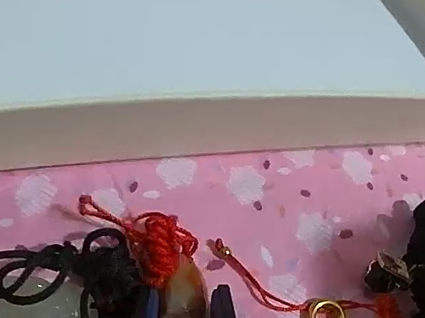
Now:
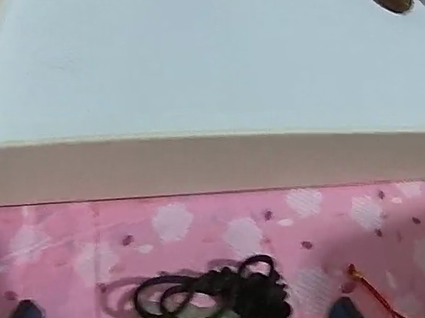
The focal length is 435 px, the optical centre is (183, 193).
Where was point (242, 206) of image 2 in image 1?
[107, 177]
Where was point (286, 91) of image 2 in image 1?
[176, 57]
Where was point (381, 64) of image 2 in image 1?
[289, 28]
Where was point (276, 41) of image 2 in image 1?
[175, 5]
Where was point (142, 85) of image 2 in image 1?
[26, 56]
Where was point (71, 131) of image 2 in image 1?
out of view
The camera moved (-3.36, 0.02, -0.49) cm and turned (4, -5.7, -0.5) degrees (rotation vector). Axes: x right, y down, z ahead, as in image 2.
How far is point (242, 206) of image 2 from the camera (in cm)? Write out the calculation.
In image 1: (107, 177)
Lens distortion: small
With the camera's turn undone = (107, 177) rotated by (-4, 5.7, 0.5) degrees = (151, 207)
Shift in x = 151 - 242 = -91 px
Pixels from centre = 151 - 183 = -32 px
Depth = (focal length * move right - pixels from centre * move ahead) / shift = (435 * (-3.36) - (-32) * (-0.49)) / (-91) = (-1461.6 - 15.68) / (-91) = -1477.28 / (-91) = 16.2 cm
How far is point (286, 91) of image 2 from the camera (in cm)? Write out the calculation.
In image 1: (176, 57)
Lens distortion: too large to triangulate
Depth ~ 20.4 cm
